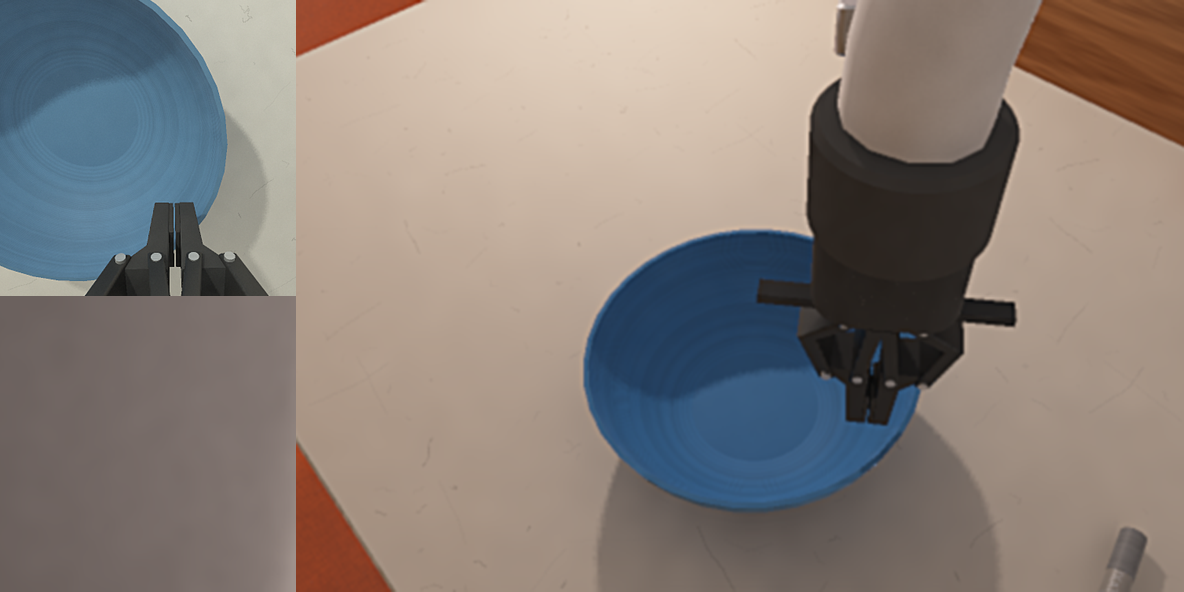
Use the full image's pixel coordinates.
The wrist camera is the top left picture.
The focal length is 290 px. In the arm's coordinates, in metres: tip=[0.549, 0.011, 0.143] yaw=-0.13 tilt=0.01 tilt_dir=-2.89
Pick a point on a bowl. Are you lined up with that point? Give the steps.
Bowl: at (59, 116)
Going straight down, the gripper lands at: (174, 176)
Offset right in the image ≈ -0.087 m
Offset up in the image ≈ 0.040 m
Image right, in the arm's axes = (cos(yaw), sin(yaw)) = (cos(-0.13), sin(-0.13)) = (0.992, -0.130)
Image up, in the arm's axes = (-sin(yaw), cos(yaw)) = (0.130, 0.992)
Move = offset right × image right + offset up × image up = -0.087 × (0.992, -0.130) + 0.040 × (0.130, 0.992) = (-0.081, 0.051) m
Target = tip + move = (0.549, 0.011) + (-0.081, 0.051) = (0.468, 0.062) m
Distance to move = √((-0.081)² + 0.051²) = 0.096 m
Lined up (within 0.02 m)? 0.096 ≥ 0.02, so no
